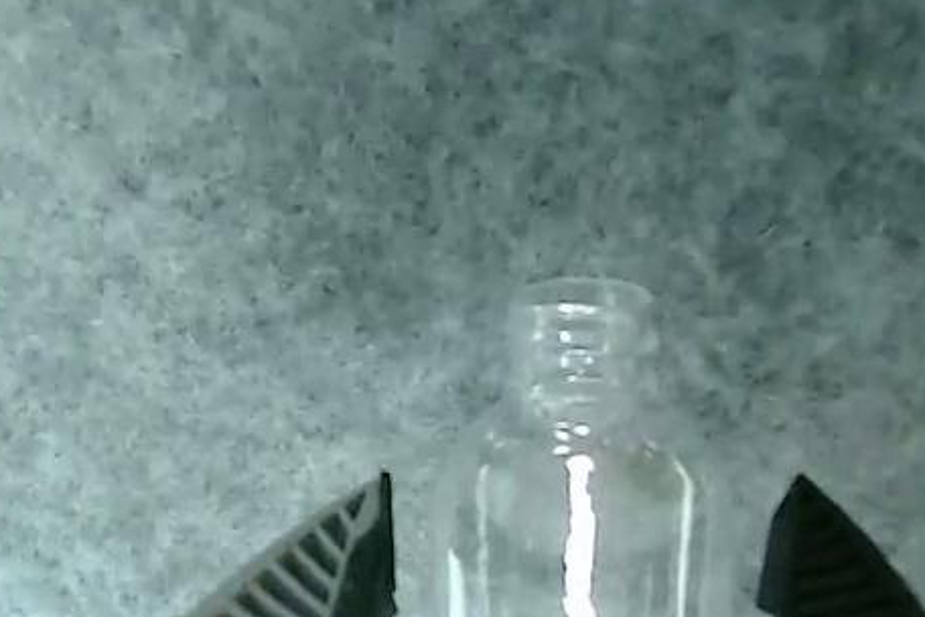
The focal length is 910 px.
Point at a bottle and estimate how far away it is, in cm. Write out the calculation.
Location: (571, 496)
Edges: (447, 582), (700, 582)
Apparent size = 700 - 447 = 253 px
Physical size ≈ 4.1 cm
Distance from the camera = focal length · physical size / apparent size = 910 · 4.1 / 253 = 14.7 cm
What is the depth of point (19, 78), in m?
0.136
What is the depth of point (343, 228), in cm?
14.1
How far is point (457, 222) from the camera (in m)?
0.139
